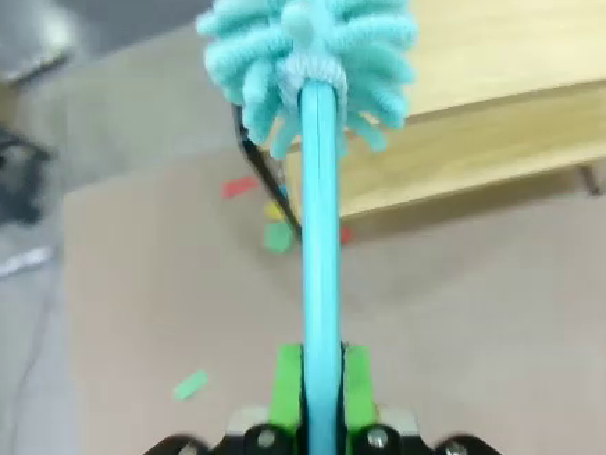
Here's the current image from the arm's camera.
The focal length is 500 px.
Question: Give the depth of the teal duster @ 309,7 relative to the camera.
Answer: 12.4 centimetres.

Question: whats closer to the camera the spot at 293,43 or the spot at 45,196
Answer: The spot at 293,43.

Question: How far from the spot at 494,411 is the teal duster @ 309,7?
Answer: 58.5 centimetres.

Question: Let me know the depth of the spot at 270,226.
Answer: 69.3 centimetres.

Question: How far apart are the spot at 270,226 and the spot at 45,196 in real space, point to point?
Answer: 154.1 centimetres.

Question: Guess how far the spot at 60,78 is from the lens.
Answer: 204.2 centimetres.

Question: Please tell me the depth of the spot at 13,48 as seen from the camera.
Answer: 215.5 centimetres.

